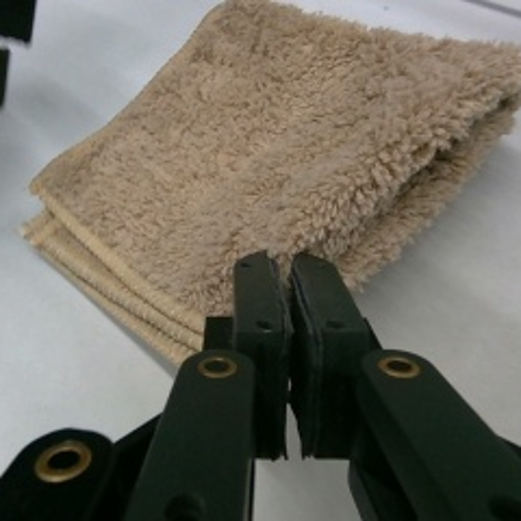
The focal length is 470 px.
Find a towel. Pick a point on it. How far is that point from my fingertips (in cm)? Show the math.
Where the fingertips would meet: pixel (277, 296), depth ≈ 11.2 cm
Towel: pixel (315, 124), depth ≈ 14.9 cm
Ahead = object depth - fingertip depth = 14.9 - 11.2 = 3.7 cm
Right of the fingertips ≈ 1.5 cm
Down from the fingertips ≈ -5.2 cm
Straight-line distance = sqrt(ahead^2 + right^2 + down^2) = sqrt(3.7^2 + 1.5^2 + (-5.2)^2) = 6.6 cm
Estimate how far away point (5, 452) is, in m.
0.148
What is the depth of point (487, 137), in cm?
12.5
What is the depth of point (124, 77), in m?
0.219
